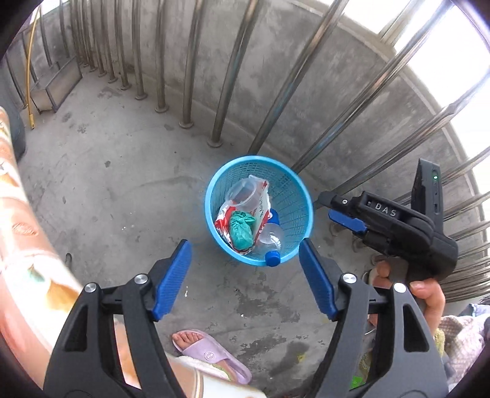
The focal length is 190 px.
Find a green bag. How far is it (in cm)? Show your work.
Position in the image: (242, 221)
Endpoints: (229, 229), (251, 231)
Span in the image = sqrt((251 - 229)^2 + (231 - 229)^2) = 22 px
Real span ≈ 4.9 cm
Depth = focal length * real span / span in the image = 190 * 4.9 / 22 = 42.3 cm
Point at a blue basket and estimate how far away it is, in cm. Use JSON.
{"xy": [288, 192], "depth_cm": 50.0}
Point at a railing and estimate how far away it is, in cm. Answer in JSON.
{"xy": [296, 72], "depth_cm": 32.9}
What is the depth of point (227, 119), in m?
0.746
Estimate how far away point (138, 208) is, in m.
0.535
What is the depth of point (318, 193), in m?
0.732
